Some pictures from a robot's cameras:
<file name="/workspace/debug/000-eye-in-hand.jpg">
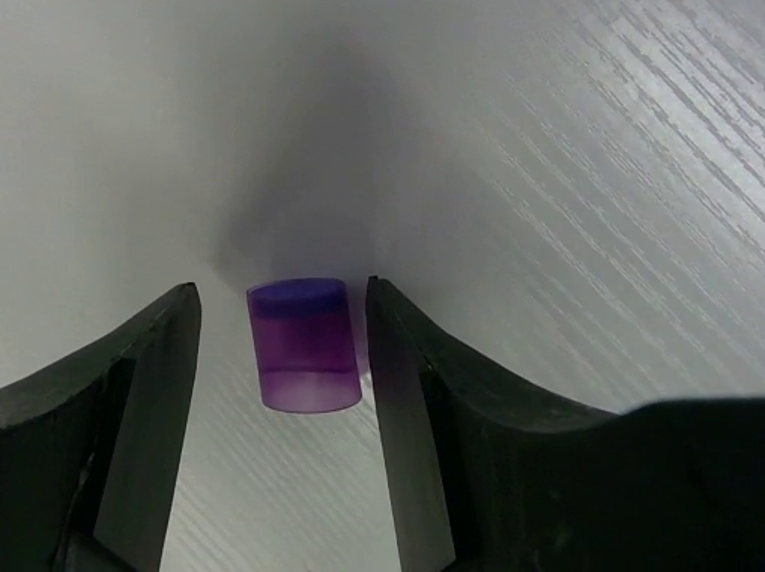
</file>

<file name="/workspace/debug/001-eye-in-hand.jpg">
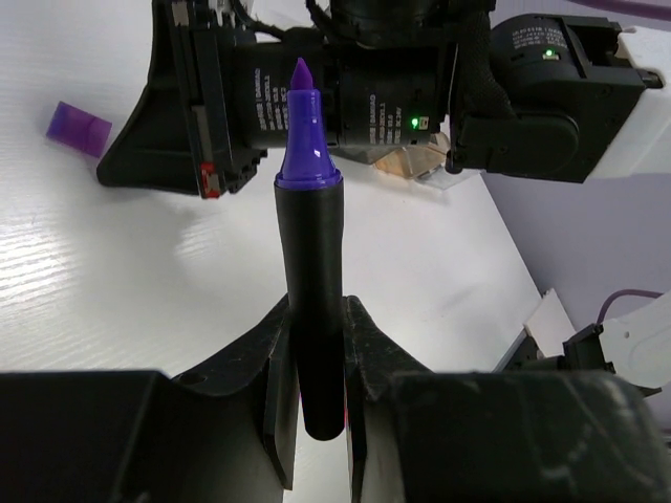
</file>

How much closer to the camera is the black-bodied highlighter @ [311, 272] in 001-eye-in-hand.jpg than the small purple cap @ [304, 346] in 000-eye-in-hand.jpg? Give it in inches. 1.7 inches
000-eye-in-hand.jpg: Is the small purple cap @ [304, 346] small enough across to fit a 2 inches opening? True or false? True
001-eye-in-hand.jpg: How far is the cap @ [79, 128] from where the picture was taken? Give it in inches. 10.0 inches
